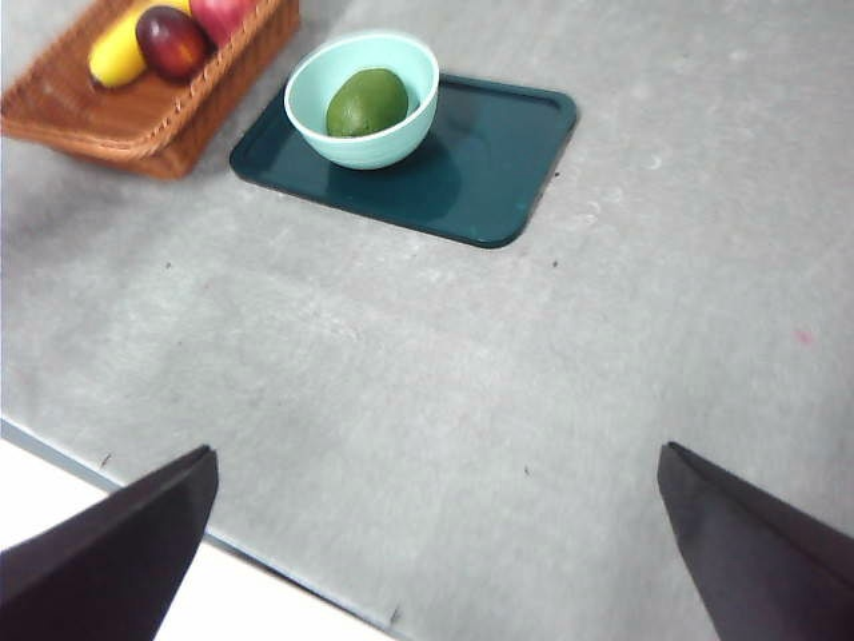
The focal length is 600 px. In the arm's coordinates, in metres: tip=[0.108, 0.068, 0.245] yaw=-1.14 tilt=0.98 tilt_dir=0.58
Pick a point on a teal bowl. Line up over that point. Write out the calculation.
Teal bowl: at (379, 147)
Going straight down, the gripper lands at: (528, 621)
Offset right in the image ≈ -0.081 m
Offset up in the image ≈ 0.305 m
Image right, in the arm's axes = (cos(yaw), sin(yaw)) = (cos(-1.14), sin(-1.14)) = (0.418, -0.909)
Image up, in the arm's axes = (-sin(yaw), cos(yaw)) = (0.909, 0.418)
Move = offset right × image right + offset up × image up = -0.081 × (0.418, -0.909) + 0.305 × (0.909, 0.418) = (0.243, 0.201) m
Goal = tip + move = (0.108, 0.068) + (0.243, 0.201) = (0.351, 0.269) m
Distance to move = √(0.243² + 0.201²) = 0.315 m
Lined up before moving (within 0.02 m)? 0.315 ≥ 0.02, so no
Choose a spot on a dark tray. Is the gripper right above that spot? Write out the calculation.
Dark tray: at (494, 166)
Going straight down, the gripper lands at: (528, 621)
Offset right in the image ≈ -0.002 m
Offset up in the image ≈ 0.321 m
Image right, in the arm's axes = (cos(yaw), sin(yaw)) = (cos(-1.14), sin(-1.14)) = (0.418, -0.909)
Image up, in the arm's axes = (-sin(yaw), cos(yaw)) = (0.909, 0.418)
Move = offset right × image right + offset up × image up = -0.002 × (0.418, -0.909) + 0.321 × (0.909, 0.418) = (0.291, 0.136) m
Goal = tip + move = (0.108, 0.068) + (0.291, 0.136) = (0.399, 0.204) m
Distance to move = √(0.291² + 0.136²) = 0.321 m
Lined up (within 0.02 m)? 0.321 ≥ 0.02, so no
